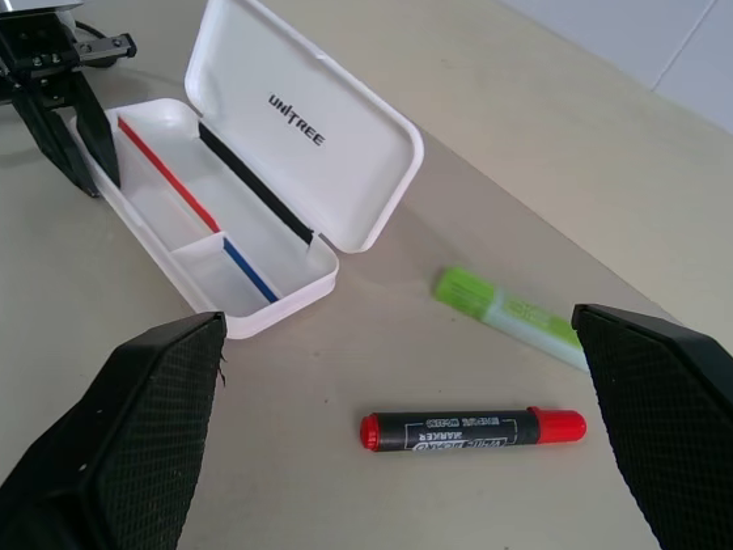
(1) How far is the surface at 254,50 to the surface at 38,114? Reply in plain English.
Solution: About 13.9 centimeters apart.
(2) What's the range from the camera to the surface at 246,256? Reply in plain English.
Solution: The camera is 32.4 centimeters from the surface at 246,256.
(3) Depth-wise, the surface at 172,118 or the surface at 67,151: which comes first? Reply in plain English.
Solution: The surface at 67,151 is closer.
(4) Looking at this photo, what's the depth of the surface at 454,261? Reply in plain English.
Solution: The depth is 36.6 centimeters.
